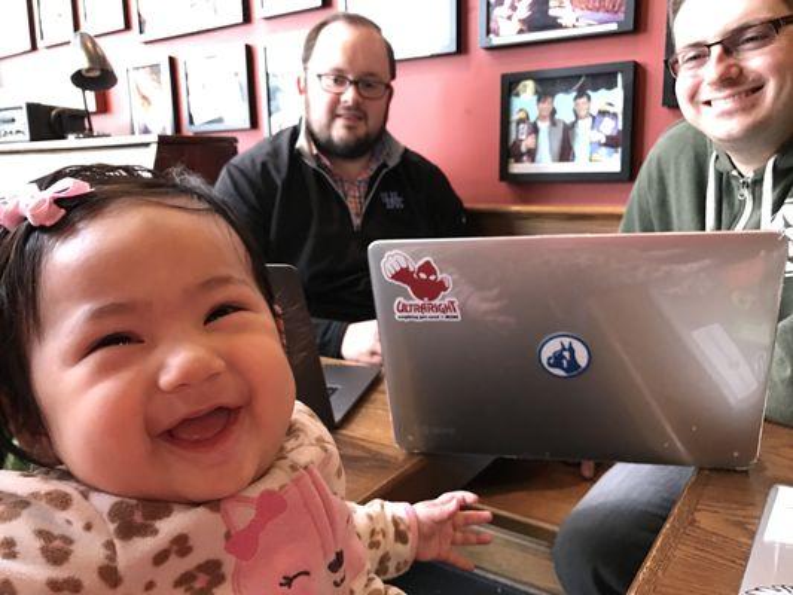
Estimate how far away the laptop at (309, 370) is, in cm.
88.9
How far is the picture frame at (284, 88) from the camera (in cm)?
232.0
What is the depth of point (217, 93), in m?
2.498
